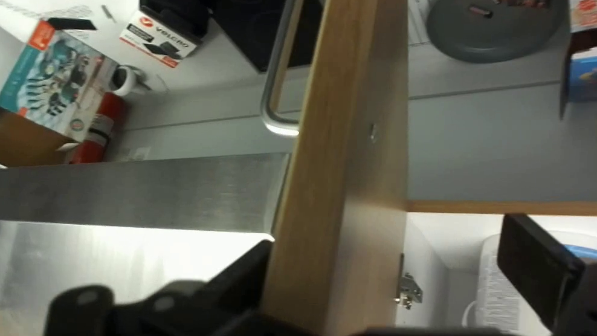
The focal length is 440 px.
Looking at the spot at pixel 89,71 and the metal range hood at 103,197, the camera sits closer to the metal range hood at 103,197.
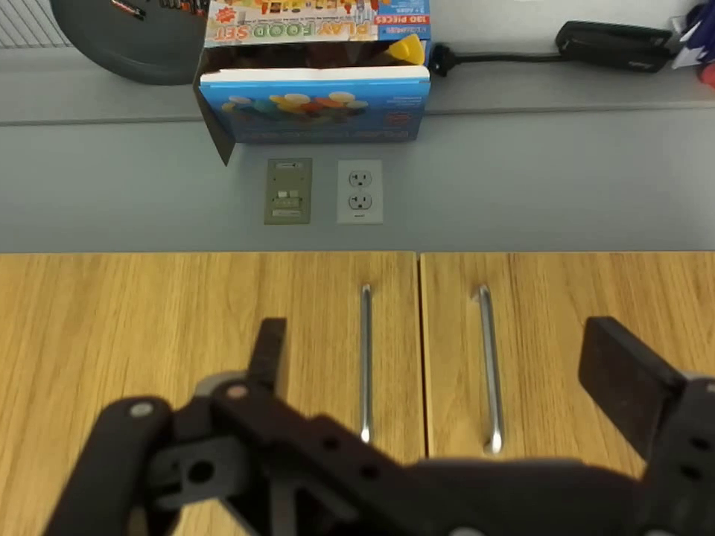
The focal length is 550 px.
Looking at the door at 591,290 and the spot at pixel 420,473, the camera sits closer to the spot at pixel 420,473.
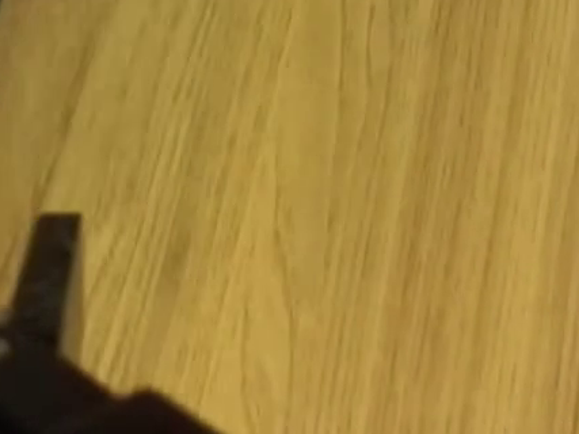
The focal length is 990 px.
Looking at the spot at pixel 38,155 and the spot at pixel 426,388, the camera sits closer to the spot at pixel 38,155.
